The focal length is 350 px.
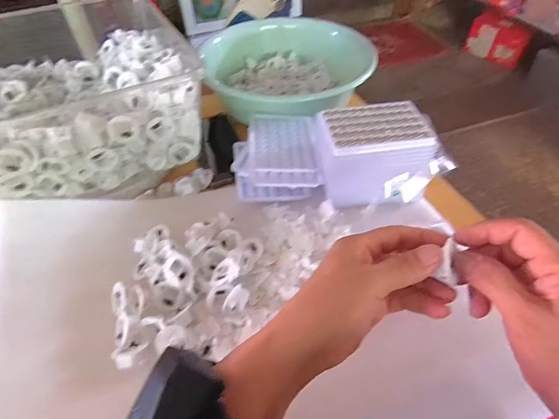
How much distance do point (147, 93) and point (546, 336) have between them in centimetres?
42.9

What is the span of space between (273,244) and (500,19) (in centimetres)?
244.1

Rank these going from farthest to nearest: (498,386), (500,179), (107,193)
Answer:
1. (500,179)
2. (107,193)
3. (498,386)

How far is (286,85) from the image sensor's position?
2.130 ft

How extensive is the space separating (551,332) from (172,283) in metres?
0.309

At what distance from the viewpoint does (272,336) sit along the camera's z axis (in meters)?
0.223

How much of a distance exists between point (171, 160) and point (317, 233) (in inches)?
8.27

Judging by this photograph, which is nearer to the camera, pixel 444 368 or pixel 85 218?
pixel 444 368

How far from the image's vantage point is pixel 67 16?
99.9 cm

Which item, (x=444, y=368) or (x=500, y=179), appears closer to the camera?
(x=444, y=368)

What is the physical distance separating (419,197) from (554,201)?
127.1 centimetres

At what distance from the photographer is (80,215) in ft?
1.499

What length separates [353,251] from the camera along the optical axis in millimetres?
246

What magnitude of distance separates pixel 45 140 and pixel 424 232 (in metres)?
0.378

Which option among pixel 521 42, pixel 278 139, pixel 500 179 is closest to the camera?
pixel 278 139

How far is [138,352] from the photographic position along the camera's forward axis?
0.328 meters

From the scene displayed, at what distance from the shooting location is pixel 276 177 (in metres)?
0.455

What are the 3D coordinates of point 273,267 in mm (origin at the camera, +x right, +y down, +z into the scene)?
(-6, 64, 389)

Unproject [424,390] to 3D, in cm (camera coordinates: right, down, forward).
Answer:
(13.8, 17.3, 33.7)

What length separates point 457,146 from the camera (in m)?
1.621

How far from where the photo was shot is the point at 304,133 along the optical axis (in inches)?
20.61

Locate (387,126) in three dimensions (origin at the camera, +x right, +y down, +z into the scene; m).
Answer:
(0.132, -0.102, 0.431)
